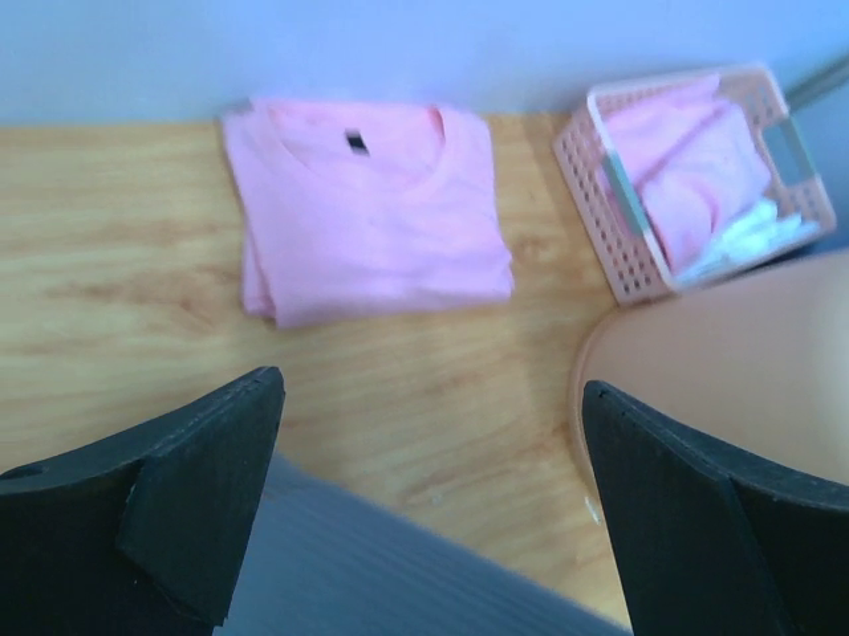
> Give your best guess for how wide the pink shirt at pixel (369, 198) is. Measure in inches. Number only.
8.8
> Camera-to-pink shirt at pixel (369, 198) range, in inches? Number only.
17.4
> the depth at the large container at pixel (617, 224), in inches? Number only.
19.8
